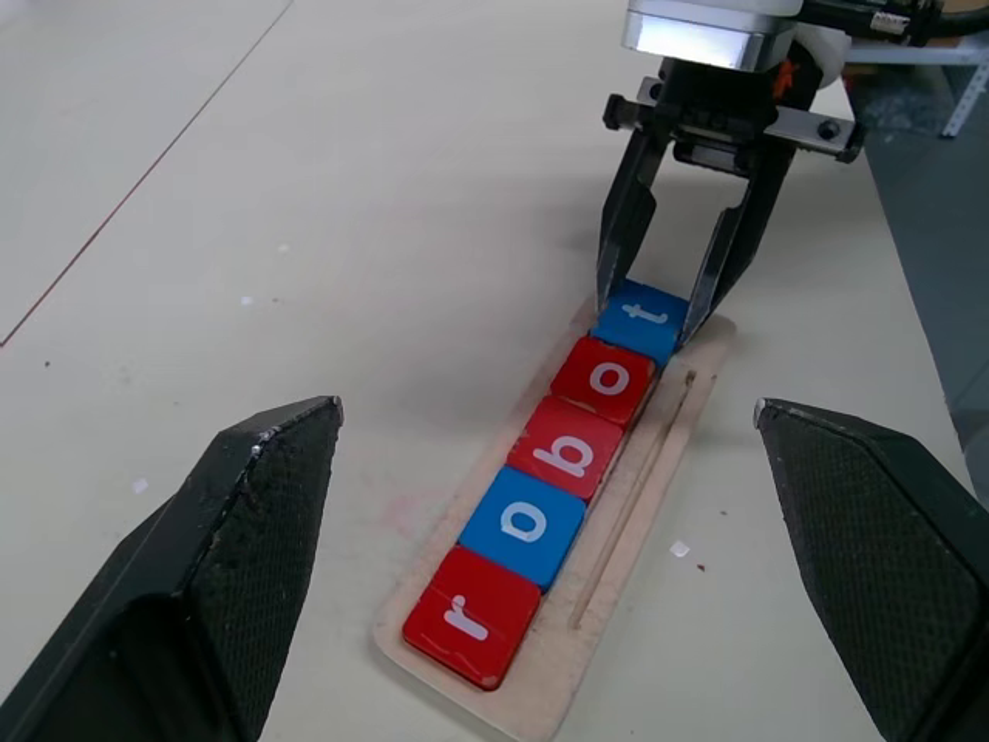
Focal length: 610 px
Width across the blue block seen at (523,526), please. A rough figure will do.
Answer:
0.03 metres
